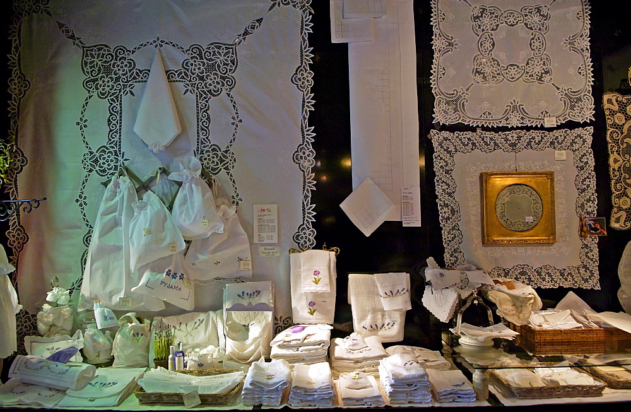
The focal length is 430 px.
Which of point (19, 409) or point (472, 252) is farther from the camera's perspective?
point (472, 252)

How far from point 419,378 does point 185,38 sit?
278 cm

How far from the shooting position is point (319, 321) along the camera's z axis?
3.02 metres

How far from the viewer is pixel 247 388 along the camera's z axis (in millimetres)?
2428

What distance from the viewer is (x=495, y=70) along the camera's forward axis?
3172 mm

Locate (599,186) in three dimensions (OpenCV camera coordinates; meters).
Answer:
(2.07, -0.14, 3.16)

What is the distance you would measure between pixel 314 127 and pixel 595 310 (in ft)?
7.94

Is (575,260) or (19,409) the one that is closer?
(19,409)

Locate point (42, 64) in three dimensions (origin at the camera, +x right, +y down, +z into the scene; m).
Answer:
(-2.02, -1.05, 3.21)

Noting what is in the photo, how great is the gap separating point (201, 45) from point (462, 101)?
1944mm

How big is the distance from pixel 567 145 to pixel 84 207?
354 cm

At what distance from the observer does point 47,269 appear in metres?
3.13

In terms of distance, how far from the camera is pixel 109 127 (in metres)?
3.17

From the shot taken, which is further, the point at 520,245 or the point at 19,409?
the point at 520,245

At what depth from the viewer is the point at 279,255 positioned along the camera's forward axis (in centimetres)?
311

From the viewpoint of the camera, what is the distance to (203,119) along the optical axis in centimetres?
314

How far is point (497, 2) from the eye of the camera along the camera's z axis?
321 centimetres

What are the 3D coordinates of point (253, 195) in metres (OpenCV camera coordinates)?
(-0.45, -0.07, 3.12)

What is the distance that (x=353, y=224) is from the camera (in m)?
3.12

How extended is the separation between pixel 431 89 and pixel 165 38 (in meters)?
1.99

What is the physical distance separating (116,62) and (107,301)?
172 cm
